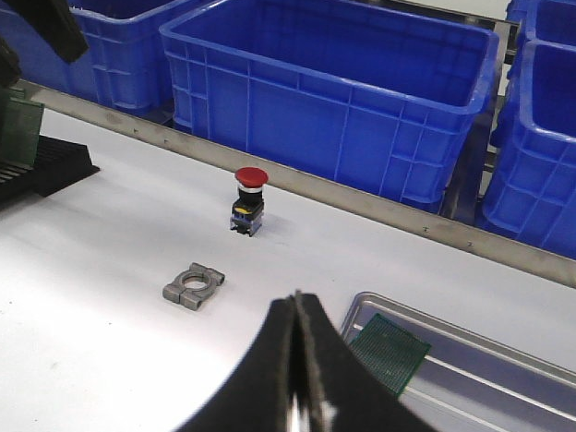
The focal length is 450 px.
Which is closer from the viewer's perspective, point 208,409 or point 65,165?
point 208,409

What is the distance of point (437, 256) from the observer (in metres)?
0.569

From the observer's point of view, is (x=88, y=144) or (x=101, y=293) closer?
(x=101, y=293)

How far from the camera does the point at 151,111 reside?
28.64 inches

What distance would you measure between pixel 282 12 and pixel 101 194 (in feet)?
1.590

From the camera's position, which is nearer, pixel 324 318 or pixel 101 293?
pixel 324 318

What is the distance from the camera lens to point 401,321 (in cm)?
46.3

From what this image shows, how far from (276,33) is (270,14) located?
3.6 centimetres

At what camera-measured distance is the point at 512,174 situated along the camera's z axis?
1.727 ft

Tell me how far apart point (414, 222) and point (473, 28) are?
0.360 meters

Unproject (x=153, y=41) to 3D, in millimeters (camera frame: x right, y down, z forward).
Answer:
(-200, -260, 675)

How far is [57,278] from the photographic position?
17.62 inches

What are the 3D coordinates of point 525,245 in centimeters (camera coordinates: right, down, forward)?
(28.7, 3.5, 55.6)

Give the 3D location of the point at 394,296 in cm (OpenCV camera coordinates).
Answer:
(11.6, 8.8, 49.7)

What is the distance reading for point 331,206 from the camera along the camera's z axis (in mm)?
638

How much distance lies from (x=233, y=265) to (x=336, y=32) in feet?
1.689

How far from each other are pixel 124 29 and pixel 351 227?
41.1 centimetres

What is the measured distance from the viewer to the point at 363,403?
0.228ft

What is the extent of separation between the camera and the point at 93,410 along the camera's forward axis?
342mm

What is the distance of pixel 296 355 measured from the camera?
0.301 feet

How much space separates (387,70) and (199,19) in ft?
1.112

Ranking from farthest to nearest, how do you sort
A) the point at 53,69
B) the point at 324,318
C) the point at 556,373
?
the point at 53,69, the point at 556,373, the point at 324,318

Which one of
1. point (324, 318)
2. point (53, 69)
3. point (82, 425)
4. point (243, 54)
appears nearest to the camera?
point (324, 318)
